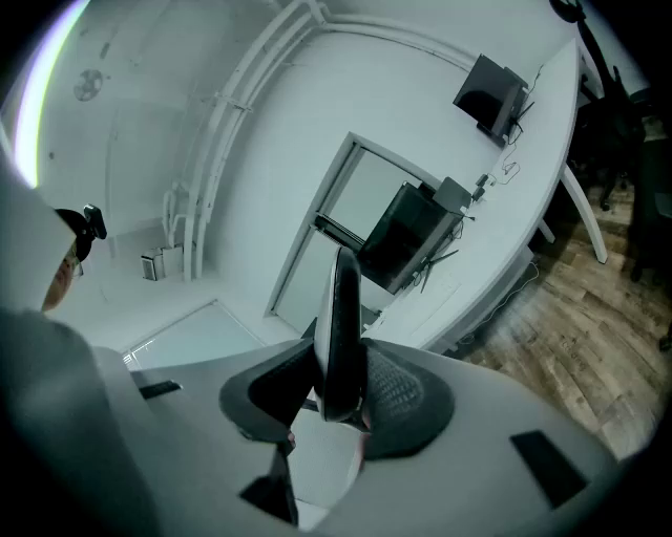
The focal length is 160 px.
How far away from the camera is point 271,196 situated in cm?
134.7

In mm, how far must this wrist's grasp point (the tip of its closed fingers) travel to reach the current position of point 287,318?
2064

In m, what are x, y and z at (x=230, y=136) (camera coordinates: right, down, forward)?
(-0.985, -1.206, 1.072)

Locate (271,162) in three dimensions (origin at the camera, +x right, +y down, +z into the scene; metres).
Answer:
(-0.589, -0.950, 1.244)

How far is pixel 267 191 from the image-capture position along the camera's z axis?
1347mm

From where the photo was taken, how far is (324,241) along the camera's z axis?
1.456 m

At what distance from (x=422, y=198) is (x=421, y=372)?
88.9 centimetres

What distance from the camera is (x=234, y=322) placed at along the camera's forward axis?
171.1 cm

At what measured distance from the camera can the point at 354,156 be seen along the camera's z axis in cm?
116.9

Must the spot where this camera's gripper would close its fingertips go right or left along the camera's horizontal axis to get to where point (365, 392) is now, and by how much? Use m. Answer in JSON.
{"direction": "right", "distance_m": 0.028}

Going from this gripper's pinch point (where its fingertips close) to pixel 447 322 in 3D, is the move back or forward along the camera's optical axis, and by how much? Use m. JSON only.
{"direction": "forward", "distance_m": 0.420}

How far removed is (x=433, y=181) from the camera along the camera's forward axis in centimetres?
94.6

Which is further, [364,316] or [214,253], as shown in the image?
[214,253]

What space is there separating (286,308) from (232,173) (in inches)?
68.14

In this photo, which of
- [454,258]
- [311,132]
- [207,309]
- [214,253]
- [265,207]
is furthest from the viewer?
[214,253]

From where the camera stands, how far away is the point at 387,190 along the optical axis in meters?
1.175

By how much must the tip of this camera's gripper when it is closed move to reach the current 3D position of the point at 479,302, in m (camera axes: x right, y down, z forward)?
(0.548, 0.088, 0.361)

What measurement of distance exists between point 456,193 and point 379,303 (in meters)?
1.090

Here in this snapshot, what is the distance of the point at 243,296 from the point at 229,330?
49.7cm

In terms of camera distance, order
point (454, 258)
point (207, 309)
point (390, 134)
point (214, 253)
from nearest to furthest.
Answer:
point (454, 258) → point (390, 134) → point (207, 309) → point (214, 253)

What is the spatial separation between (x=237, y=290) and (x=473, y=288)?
237.9 cm

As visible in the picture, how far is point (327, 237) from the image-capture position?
143.5 cm

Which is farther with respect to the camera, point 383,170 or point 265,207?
point 265,207

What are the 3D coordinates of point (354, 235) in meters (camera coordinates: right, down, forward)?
(0.166, -0.266, 1.384)

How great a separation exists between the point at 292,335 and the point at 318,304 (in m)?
0.656

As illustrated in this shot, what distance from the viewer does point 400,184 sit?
1128mm
